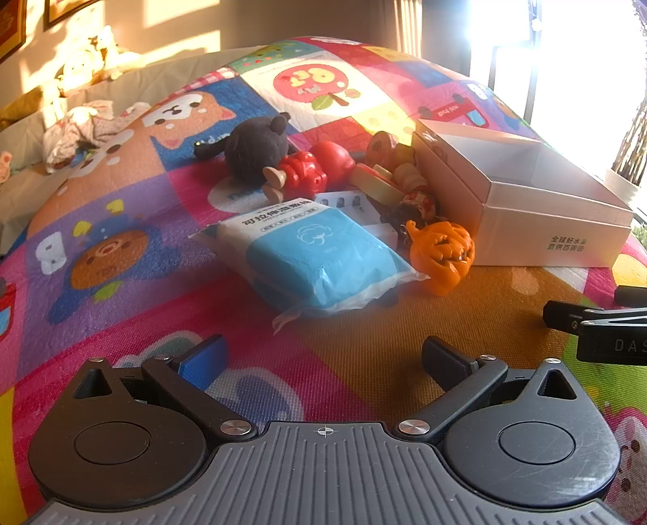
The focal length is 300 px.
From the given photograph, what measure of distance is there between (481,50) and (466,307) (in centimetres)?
366.1

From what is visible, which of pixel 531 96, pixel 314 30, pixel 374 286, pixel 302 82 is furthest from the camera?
pixel 531 96

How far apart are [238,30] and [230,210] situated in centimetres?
128.8

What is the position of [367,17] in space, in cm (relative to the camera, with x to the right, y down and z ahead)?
(19.2, -109.8, 98.9)

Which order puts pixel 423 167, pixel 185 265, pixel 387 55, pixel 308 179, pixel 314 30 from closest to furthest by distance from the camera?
pixel 185 265 < pixel 308 179 < pixel 423 167 < pixel 387 55 < pixel 314 30

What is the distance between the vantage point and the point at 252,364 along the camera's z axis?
14.7 centimetres

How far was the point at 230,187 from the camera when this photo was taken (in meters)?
0.312

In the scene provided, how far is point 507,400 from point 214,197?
30.1cm

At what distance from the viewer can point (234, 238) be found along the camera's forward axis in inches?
6.46

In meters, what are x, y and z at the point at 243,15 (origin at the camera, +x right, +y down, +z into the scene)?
(-0.361, -1.124, 0.967)

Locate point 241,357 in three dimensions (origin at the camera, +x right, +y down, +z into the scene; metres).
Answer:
(-0.044, 0.048, 0.150)

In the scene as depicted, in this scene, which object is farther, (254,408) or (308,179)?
(308,179)

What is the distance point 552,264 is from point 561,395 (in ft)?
0.642

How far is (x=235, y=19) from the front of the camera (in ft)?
3.198

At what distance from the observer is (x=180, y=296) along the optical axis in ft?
0.601

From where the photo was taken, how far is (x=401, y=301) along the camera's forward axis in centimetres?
18.3

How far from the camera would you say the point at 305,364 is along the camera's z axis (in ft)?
0.487

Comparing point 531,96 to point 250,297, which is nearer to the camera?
point 250,297

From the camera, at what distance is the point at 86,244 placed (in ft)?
0.760

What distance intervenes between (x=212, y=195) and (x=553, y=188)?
41.9 cm

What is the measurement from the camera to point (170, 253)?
22.0 cm

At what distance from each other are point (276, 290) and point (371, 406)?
0.243 feet

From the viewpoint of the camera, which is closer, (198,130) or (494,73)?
(198,130)
